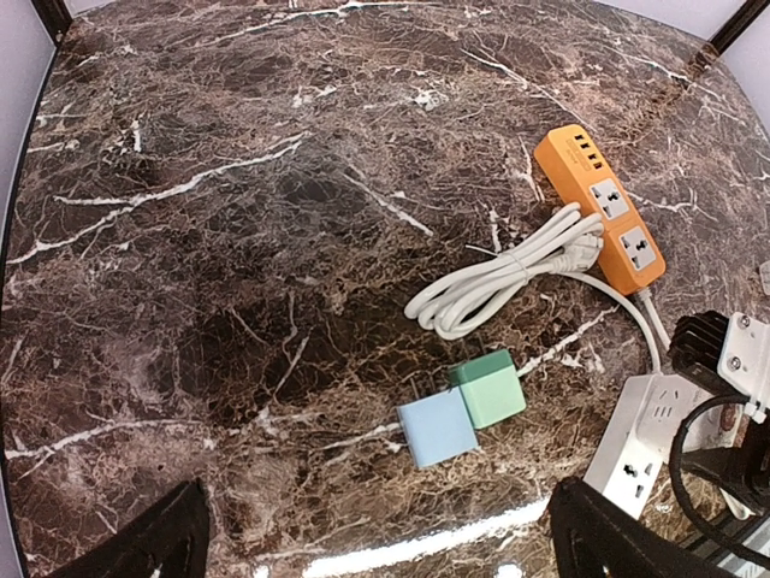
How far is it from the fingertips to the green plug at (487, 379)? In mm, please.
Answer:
181
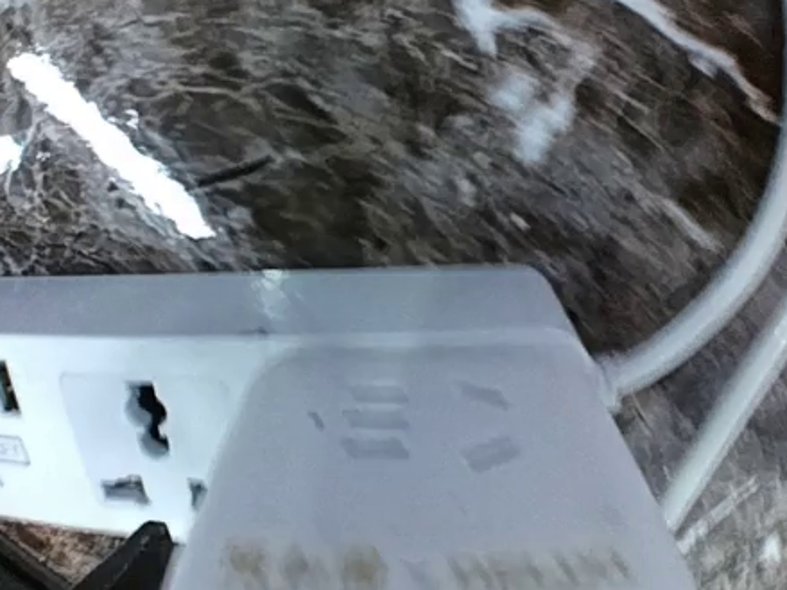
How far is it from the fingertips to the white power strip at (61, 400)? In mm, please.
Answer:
66
